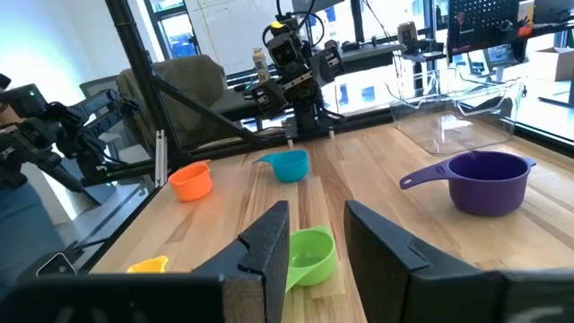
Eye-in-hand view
left or right from the fingertips to the yellow cup at pixel (150, 266) - Left.
Vertical end effector aim correction toward the yellow cup at pixel (150, 266) (wrist cam) - Down.
the purple cup at pixel (489, 188) separation from fingertips - 30.7 centimeters.
the green cup at pixel (311, 242) up/down from approach axis (gripper frame) - Down by 15.6 centimeters.
